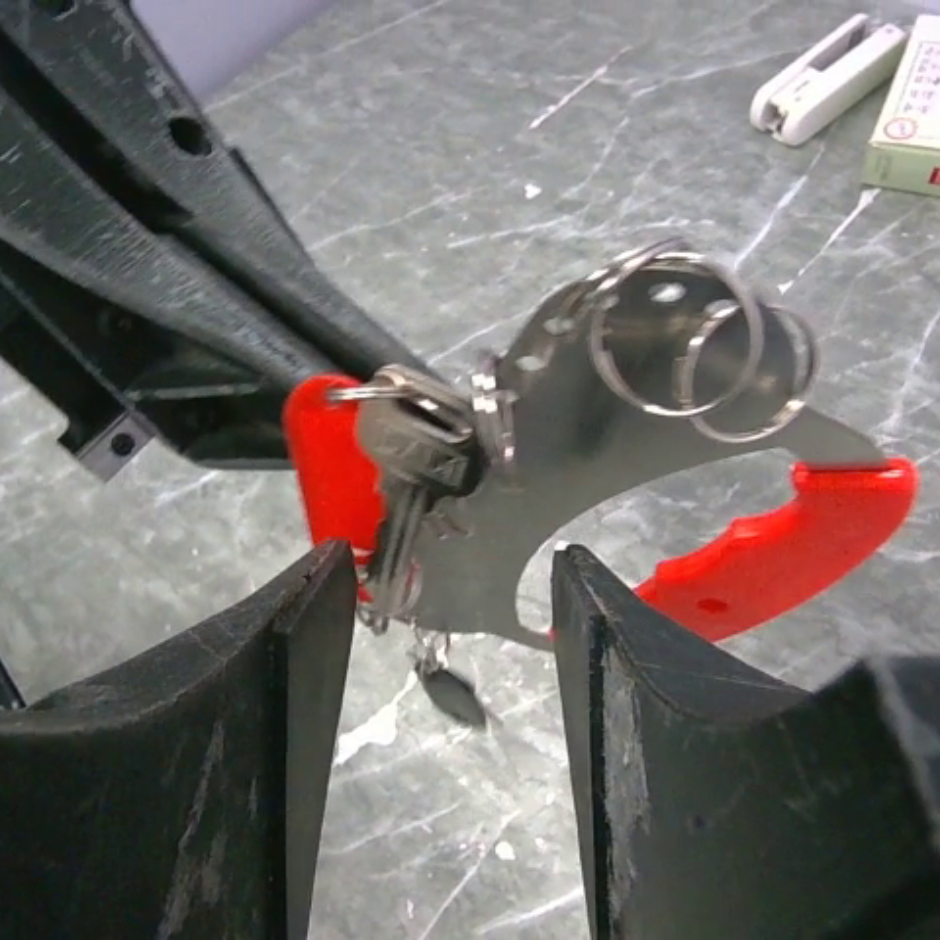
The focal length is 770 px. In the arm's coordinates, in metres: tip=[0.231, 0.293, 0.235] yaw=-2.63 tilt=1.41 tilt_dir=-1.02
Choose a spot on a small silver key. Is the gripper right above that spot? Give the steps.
Small silver key: pixel (406, 498)
Where the gripper would land: (492, 594)
Error right in the image ≈ -0.012 m
Error up in the image ≈ 0.010 m
Image right, in the arm's axes = (cos(yaw), sin(yaw)) = (cos(-2.63), sin(-2.63)) = (-0.872, -0.490)
Image up, in the arm's axes = (-sin(yaw), cos(yaw)) = (0.490, -0.872)
Move = error right × image right + error up × image up = -0.012 × (-0.872, -0.490) + 0.010 × (0.490, -0.872) = (0.015, -0.003) m
Goal = tip + move = (0.231, 0.293) + (0.015, -0.003) = (0.246, 0.290) m
Length of the move = √(0.015² + (-0.003)²) = 0.015 m
Lined up (within 0.02 m)? 0.015 < 0.02, so yes
